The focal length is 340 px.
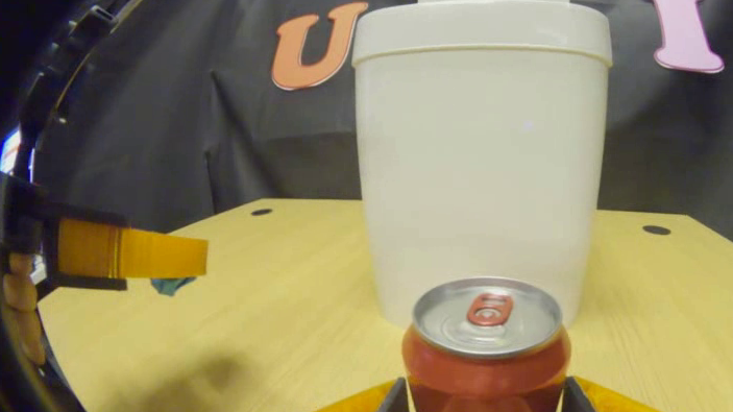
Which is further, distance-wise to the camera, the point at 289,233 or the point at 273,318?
the point at 289,233

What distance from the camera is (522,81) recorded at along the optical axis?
0.189 metres

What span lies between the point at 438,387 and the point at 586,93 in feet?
0.710

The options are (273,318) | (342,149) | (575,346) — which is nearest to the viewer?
(575,346)

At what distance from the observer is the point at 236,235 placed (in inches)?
25.67

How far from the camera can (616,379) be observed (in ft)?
0.501

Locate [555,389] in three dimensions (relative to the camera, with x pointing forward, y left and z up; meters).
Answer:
(0.091, -0.065, -0.079)

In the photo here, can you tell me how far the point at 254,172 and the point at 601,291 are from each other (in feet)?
3.208

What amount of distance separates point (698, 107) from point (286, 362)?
837mm

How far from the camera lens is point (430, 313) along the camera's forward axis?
0.395ft

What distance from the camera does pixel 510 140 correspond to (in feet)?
0.671

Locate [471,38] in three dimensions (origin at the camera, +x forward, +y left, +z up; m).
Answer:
(0.194, -0.059, 0.133)

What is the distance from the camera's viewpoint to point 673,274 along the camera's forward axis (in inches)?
10.51

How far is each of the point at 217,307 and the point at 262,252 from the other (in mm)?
177

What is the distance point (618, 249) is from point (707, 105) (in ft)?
1.502

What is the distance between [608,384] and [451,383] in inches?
6.33

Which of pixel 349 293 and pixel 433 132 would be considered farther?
pixel 349 293

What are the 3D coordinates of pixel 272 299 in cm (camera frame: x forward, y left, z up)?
(36.7, 11.7, -11.6)

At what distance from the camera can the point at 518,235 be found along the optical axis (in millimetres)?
222

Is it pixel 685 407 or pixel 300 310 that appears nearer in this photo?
pixel 685 407

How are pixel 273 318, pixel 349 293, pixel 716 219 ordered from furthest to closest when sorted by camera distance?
pixel 716 219
pixel 349 293
pixel 273 318

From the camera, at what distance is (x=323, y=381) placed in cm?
22.3

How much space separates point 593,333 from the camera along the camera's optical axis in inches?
8.34
